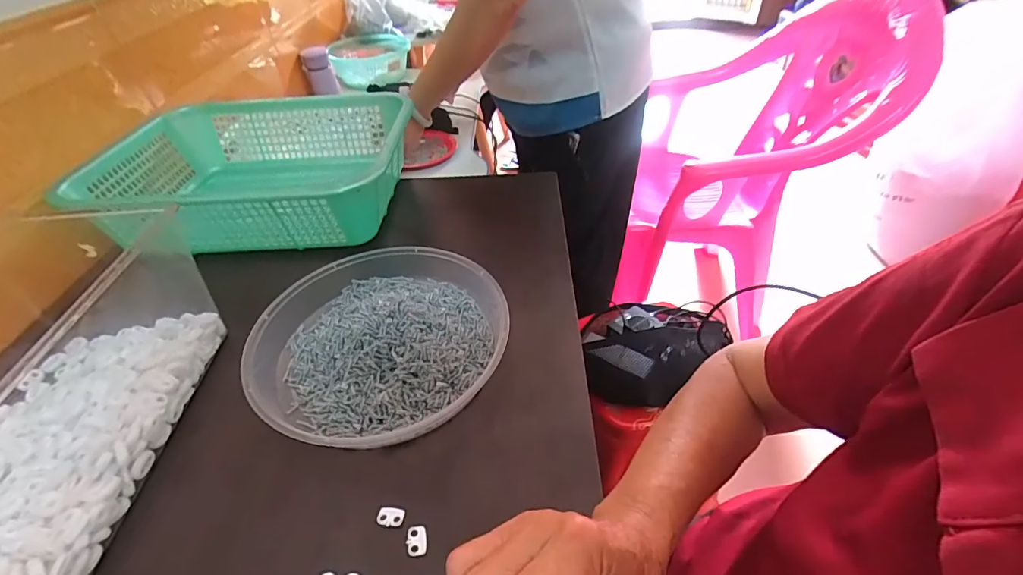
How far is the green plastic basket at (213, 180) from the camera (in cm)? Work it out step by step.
Endpoints: (53, 187), (402, 167)
True span ~ 47.4 cm
Span in pixels = sqrt((402 - 53)**2 + (187 - 167)**2) = 350 px
Focal length ~ 460 px
Depth = focal length * true span / span in pixels = 460 * 47.4 / 350 = 62.3 cm
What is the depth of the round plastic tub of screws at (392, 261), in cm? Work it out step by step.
Endpoints: (243, 348), (505, 348)
True span ~ 24.6 cm
Span in pixels = 505 - 243 = 262 px
Depth = focal length * true span / span in pixels = 460 * 24.6 / 262 = 43.2 cm
